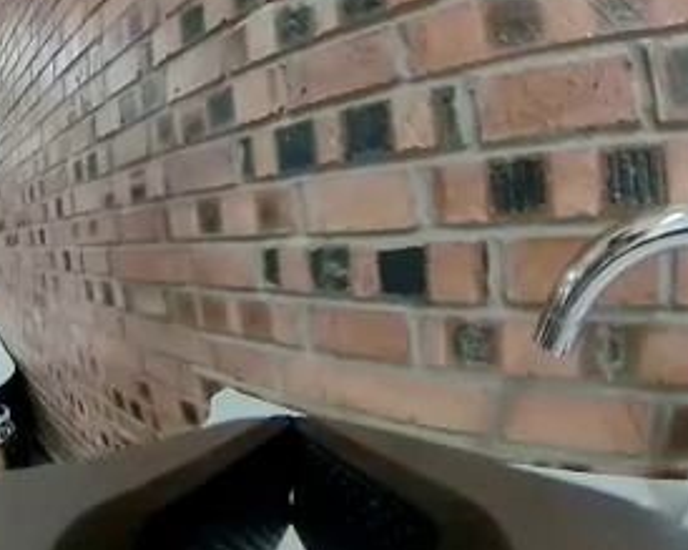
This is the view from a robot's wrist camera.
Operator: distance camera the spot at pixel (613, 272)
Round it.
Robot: 17 cm
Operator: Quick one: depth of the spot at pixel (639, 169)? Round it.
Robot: 22 cm
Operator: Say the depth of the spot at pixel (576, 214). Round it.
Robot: 25 cm
